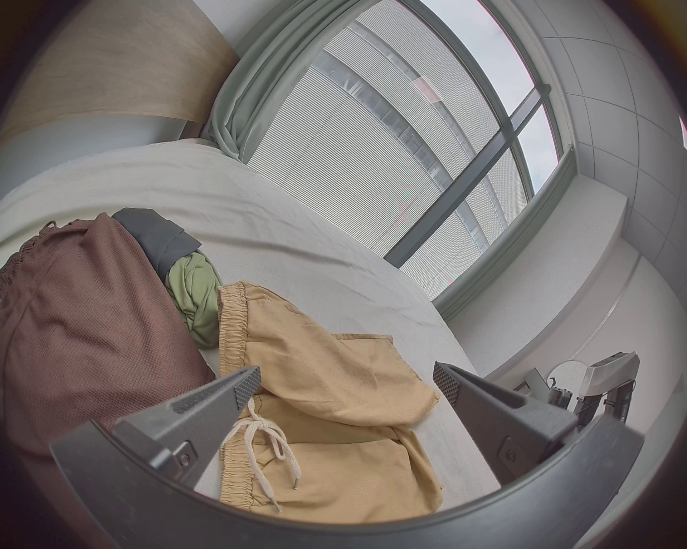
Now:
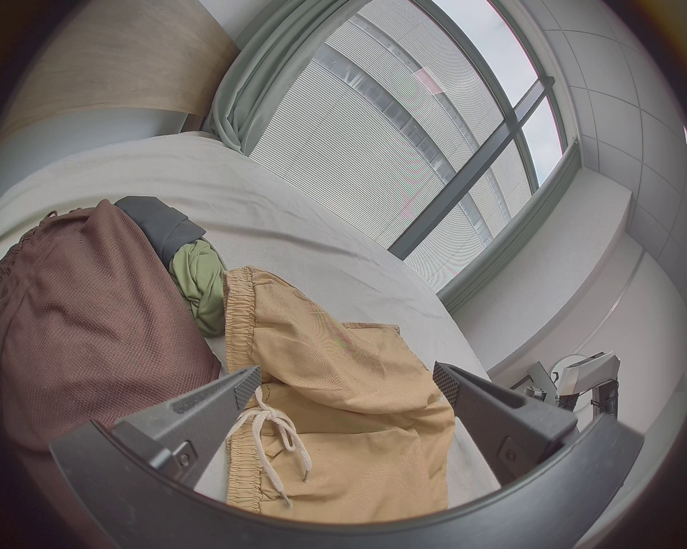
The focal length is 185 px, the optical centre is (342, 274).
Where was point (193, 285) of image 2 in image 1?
[188, 299]
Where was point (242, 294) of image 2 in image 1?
[235, 309]
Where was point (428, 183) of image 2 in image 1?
[425, 190]
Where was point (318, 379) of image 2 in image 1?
[308, 391]
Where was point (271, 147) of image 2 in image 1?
[268, 155]
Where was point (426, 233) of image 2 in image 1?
[421, 242]
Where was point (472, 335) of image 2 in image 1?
[468, 342]
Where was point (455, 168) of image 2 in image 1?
[452, 176]
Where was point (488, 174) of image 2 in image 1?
[485, 181]
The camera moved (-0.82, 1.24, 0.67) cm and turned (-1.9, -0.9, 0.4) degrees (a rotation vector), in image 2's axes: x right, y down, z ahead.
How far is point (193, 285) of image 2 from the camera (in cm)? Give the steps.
Match in image 1: (188, 299)
Lens distortion: too large to triangulate
Depth ≈ 18.6 cm
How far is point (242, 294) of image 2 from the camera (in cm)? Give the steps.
Match in image 1: (235, 309)
Lens distortion: too large to triangulate
Depth ≈ 17.7 cm
